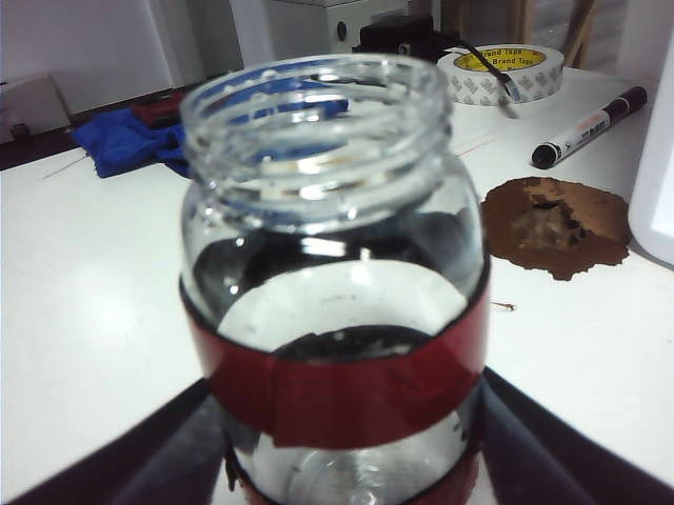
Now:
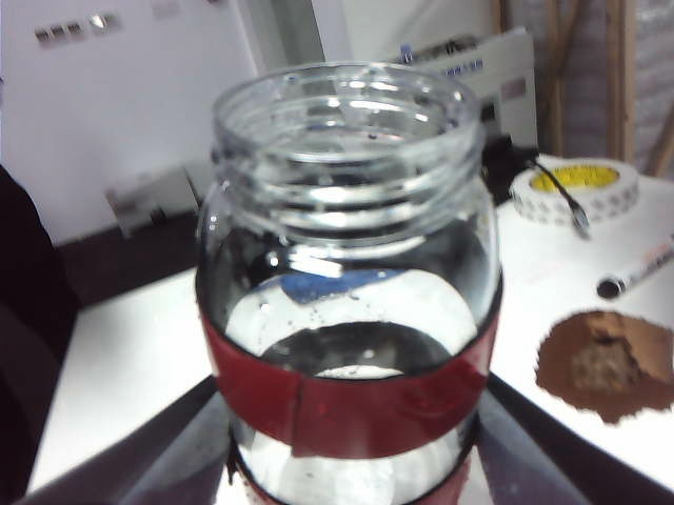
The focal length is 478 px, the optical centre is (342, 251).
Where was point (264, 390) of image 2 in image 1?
on the gripper
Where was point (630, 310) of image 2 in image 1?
[566, 176]
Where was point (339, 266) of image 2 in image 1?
moved
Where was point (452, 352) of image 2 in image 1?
moved
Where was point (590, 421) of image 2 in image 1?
[539, 278]
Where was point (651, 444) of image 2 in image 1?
[608, 297]
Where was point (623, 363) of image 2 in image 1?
[563, 225]
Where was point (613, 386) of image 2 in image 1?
[558, 246]
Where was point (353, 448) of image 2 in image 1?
moved
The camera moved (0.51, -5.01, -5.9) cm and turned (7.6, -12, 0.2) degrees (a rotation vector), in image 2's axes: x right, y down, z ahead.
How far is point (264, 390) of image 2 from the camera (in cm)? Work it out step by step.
Match in image 1: it moves with the camera, so can't triangulate
Estimated depth ≈ 7.1 cm
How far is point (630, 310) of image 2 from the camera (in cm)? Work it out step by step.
Match in image 1: (566, 176)
Lens distortion: small
With the camera's turn undone = (566, 176) rotated by (-7.6, 12, -0.2) degrees = (699, 233)
Shift in y = 233 − 310 = -77 px
Pixels from centre = 233 − 251 = -18 px
Depth = (focal length × move down − pixels from centre × move ahead) / shift = (478 × (-5.01) − (-18) × (-5.9)) / (-77) = (-2394.78 − 106.2) / (-77) = -2500.98 / (-77) = 32.5 cm
